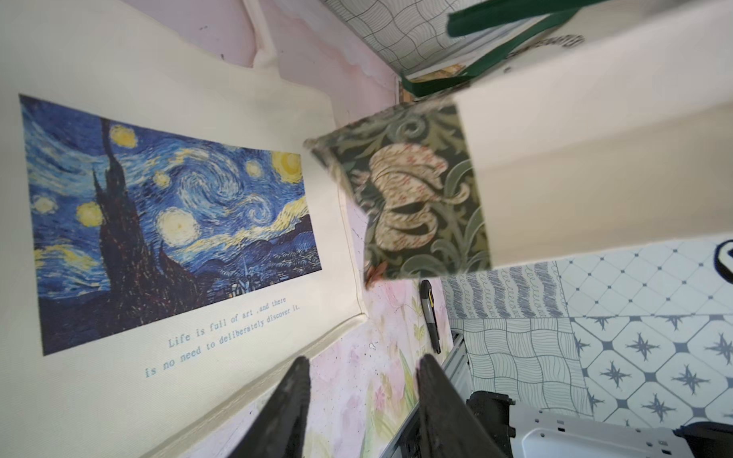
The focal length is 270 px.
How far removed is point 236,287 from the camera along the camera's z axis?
247mm

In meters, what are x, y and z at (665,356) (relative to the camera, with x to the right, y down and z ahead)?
(0.607, 0.240, 0.560)

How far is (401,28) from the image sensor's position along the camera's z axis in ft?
2.021

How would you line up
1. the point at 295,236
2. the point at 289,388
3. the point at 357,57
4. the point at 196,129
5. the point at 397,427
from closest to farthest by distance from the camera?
1. the point at 289,388
2. the point at 196,129
3. the point at 295,236
4. the point at 397,427
5. the point at 357,57

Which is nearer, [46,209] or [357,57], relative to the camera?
[46,209]

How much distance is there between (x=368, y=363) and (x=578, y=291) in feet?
1.772

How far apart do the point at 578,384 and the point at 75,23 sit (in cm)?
96.7

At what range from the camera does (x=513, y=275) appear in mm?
709

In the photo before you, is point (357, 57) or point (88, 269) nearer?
point (88, 269)

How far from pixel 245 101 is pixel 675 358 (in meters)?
0.882

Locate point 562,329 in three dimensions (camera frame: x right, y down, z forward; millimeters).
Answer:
(469, 225, 656)

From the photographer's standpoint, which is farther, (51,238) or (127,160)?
(127,160)

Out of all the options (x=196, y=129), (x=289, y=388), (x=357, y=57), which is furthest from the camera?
(x=357, y=57)

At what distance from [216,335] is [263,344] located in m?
0.048

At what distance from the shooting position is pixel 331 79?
461 millimetres

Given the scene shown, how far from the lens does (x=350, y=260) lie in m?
0.388

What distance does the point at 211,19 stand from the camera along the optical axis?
28.5cm

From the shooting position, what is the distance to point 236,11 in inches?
12.42

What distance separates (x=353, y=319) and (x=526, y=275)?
536 millimetres

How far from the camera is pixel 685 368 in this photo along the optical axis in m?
0.546

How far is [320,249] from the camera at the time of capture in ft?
1.142

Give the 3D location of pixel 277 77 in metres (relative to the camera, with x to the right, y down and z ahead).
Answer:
(-0.113, -0.179, 0.335)

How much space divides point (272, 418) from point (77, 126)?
8.93 inches
